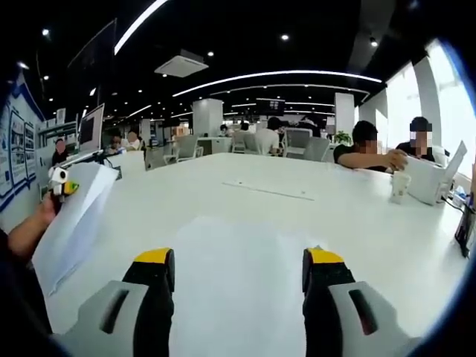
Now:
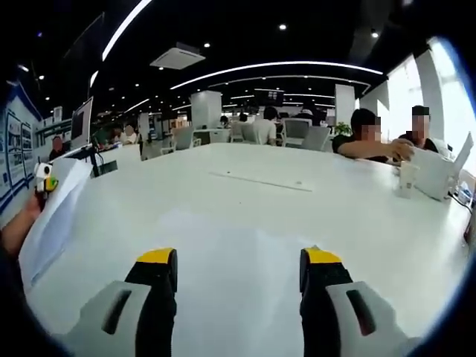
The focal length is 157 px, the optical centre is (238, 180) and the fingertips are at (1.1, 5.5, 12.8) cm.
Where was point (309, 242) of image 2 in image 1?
[313, 241]
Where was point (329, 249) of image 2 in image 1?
[331, 250]
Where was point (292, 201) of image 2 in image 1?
[298, 208]
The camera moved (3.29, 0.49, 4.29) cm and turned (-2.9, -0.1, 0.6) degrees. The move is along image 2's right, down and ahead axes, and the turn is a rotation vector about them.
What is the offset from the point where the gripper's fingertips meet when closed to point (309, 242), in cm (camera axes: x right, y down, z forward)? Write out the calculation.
Same point in image 1: (313, 241)
Lens distortion: too large to triangulate
Depth by eye ~ 17.7 cm
Right of the camera ~ 9.2 cm
Down from the camera ~ 8.0 cm
From the fingertips = (right, down, depth) - fingertips = (9.2, 8.0, 17.7) - (1.1, 5.5, 12.8) = (8.1, 2.5, 4.9) cm
Between the fingers? no
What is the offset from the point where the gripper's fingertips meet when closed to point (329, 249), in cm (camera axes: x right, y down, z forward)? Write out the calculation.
Same point in image 1: (331, 250)
Lens distortion: too large to triangulate
Depth by eye ~ 15.8 cm
Right of the camera ~ 11.4 cm
Down from the camera ~ 8.6 cm
From the fingertips = (right, down, depth) - fingertips = (11.4, 8.6, 15.8) - (1.1, 5.5, 12.8) = (10.3, 3.1, 3.0) cm
Between the fingers? no
